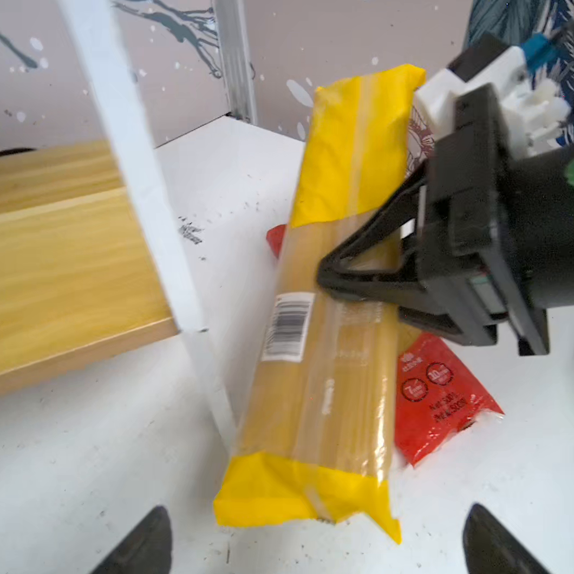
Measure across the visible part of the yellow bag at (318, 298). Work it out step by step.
True span ~ 27.3 cm
Opposite edges: (307, 518), (329, 87)
Span in pixels = sqrt((329 - 307)**2 + (518 - 87)**2) = 432 px
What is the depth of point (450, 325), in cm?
16.7
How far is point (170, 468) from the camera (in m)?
0.28
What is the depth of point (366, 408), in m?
0.16
